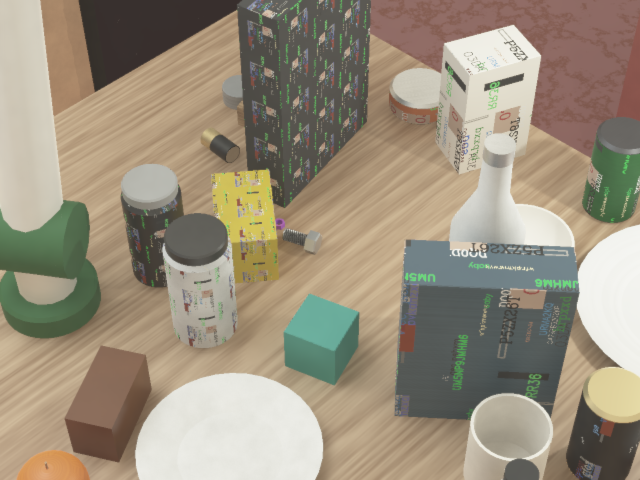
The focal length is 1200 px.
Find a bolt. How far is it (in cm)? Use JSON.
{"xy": [304, 240], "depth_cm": 143.6}
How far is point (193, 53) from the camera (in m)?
1.718
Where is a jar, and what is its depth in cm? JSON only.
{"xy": [200, 280], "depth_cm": 125.6}
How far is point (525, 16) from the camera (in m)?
3.007
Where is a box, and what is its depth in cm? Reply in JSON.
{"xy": [485, 94], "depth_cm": 145.7}
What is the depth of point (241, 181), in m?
1.430
